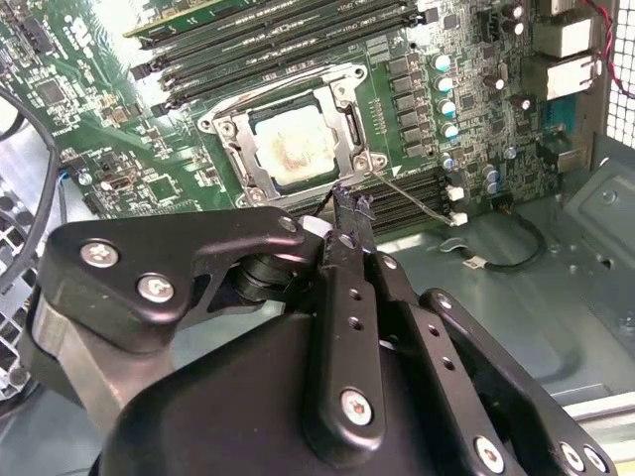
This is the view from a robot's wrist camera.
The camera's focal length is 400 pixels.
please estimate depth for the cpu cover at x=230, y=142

235 millimeters

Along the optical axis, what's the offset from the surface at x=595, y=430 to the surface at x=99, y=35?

47 millimeters

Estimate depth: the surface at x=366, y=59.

217 millimeters

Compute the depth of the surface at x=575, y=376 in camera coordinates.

171 millimeters

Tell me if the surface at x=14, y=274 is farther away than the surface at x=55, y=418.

nope

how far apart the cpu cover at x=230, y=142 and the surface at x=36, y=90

110 millimeters

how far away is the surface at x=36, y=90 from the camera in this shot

218 millimeters

